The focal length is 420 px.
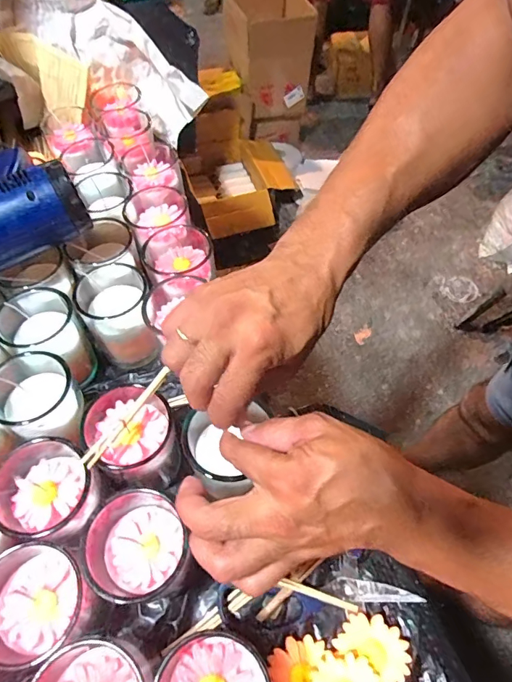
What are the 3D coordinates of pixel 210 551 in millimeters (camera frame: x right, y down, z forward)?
(-27, 125, 242)

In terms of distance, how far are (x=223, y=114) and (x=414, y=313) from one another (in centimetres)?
97.1

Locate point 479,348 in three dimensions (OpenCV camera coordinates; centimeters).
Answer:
(69.7, 2.9, 135.8)

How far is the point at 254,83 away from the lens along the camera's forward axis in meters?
1.57

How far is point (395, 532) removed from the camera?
0.24m

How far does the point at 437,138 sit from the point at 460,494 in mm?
243

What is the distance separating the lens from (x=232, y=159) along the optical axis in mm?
1735

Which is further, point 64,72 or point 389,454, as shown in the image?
point 64,72

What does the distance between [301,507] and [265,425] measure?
7.8 cm

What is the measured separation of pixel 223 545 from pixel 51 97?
64.4 centimetres

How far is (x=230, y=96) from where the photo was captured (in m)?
1.55

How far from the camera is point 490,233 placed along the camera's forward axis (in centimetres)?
153.8

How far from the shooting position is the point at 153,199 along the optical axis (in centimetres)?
51.9

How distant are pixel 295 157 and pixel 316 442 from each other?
170.0cm

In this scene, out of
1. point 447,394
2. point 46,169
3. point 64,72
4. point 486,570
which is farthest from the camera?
point 447,394

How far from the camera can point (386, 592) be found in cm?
33.7

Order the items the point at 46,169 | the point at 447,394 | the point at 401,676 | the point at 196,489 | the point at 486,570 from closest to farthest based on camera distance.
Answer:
the point at 486,570 < the point at 196,489 < the point at 401,676 < the point at 46,169 < the point at 447,394

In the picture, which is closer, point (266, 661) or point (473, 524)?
point (473, 524)

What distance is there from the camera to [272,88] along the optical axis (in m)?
1.64

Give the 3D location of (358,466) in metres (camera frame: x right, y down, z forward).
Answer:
(0.060, 0.074, 0.245)

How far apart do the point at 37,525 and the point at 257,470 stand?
0.574 ft

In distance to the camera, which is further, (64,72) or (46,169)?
(64,72)

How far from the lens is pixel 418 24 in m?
2.04
